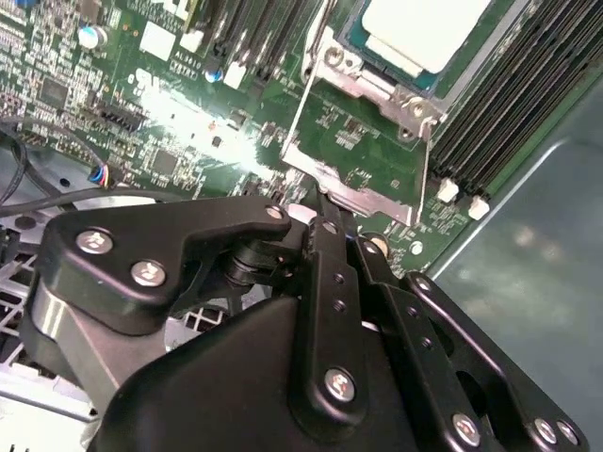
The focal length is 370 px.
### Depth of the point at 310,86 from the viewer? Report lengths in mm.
approx. 174 millimeters

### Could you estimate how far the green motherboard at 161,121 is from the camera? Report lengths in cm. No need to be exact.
approx. 19 centimeters

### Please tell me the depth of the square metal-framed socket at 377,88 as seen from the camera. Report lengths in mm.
approx. 174 millimeters

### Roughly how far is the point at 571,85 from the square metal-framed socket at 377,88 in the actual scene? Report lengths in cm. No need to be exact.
approx. 9 centimeters

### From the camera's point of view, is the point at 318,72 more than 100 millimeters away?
yes

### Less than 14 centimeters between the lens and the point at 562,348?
no

